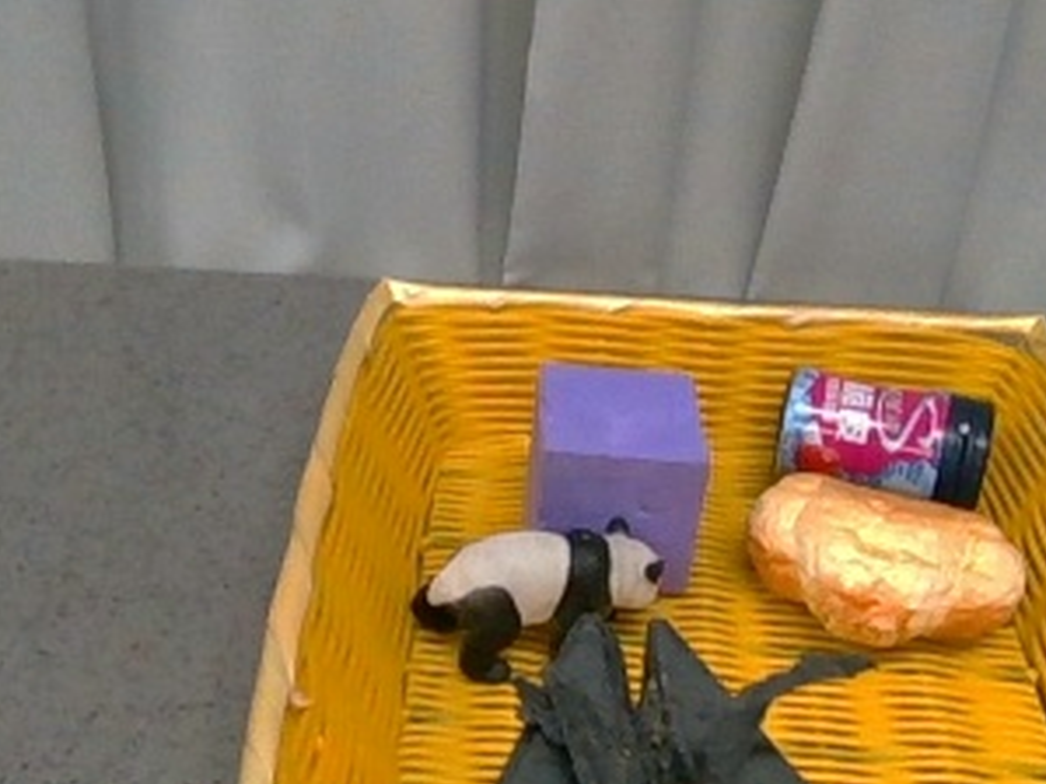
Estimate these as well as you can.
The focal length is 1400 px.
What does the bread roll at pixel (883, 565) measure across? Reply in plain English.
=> I'd say 2.0 inches.
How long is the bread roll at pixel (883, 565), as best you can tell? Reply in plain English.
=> My estimate is 3.6 inches.
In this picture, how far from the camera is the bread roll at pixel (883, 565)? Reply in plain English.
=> Close to 18.3 inches.
